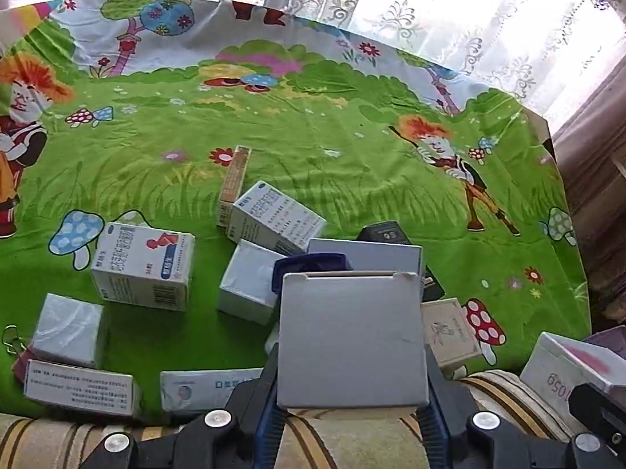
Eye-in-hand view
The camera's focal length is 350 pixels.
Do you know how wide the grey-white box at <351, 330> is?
about 3.9 cm

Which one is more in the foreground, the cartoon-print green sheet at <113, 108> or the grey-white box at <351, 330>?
the grey-white box

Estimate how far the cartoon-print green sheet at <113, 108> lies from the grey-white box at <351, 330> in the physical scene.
about 41.3 cm

